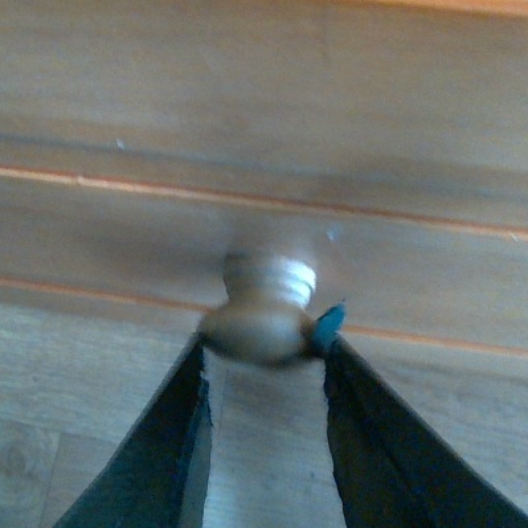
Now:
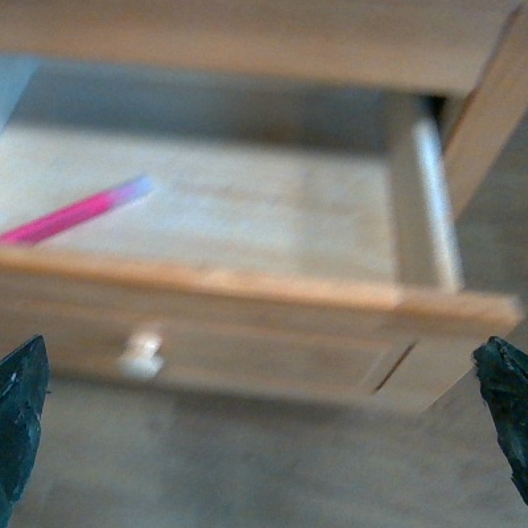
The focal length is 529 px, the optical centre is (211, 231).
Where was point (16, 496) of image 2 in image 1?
on the gripper
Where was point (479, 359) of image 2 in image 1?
on the gripper
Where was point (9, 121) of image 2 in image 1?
out of view
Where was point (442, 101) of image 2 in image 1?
out of view
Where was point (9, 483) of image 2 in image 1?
on the gripper
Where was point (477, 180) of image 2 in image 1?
out of view
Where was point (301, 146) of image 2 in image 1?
out of view
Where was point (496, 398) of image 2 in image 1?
on the gripper
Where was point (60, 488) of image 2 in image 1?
[68, 450]
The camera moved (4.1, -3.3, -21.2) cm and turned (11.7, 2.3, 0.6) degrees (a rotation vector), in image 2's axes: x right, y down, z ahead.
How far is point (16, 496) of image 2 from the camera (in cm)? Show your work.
Same point in image 1: it moves with the camera, so can't triangulate
Estimated depth ≈ 8.7 cm
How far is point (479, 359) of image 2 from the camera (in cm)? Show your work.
Same point in image 1: it moves with the camera, so can't triangulate
Estimated depth ≈ 10.1 cm
